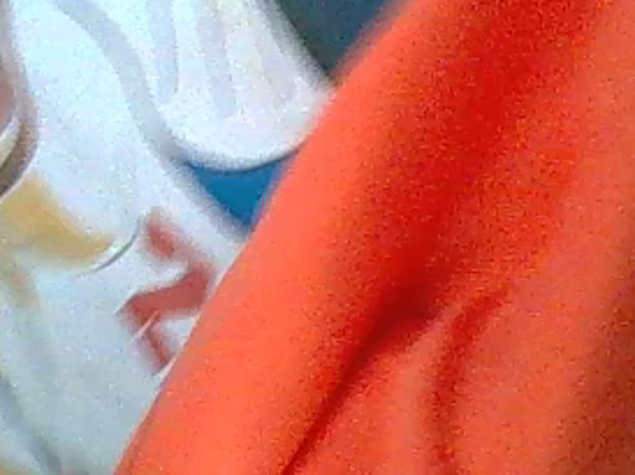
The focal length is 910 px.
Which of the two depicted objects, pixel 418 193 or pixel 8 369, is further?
pixel 8 369

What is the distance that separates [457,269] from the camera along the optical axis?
0.106 metres

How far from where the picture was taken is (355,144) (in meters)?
0.104

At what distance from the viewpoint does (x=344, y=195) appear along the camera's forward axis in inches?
4.20

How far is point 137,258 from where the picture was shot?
17.3 cm

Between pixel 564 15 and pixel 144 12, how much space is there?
0.256 feet

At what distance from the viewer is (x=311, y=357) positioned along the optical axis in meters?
0.116

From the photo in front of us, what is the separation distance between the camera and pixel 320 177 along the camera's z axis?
10.9 centimetres

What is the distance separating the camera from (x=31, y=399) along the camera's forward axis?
0.226 meters

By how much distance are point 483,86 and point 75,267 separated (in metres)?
0.115

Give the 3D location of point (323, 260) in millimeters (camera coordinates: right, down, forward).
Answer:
(1, 3, 111)

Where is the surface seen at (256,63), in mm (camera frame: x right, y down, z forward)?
(-8, -24, 134)

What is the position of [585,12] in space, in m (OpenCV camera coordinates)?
(0.026, -0.022, 0.086)

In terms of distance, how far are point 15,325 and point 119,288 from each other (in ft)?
0.159

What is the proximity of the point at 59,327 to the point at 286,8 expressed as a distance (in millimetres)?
104

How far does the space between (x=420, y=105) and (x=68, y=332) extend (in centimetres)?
12.4

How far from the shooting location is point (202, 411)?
131 millimetres

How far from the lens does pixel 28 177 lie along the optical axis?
188 mm

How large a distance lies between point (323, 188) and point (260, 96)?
0.032 meters
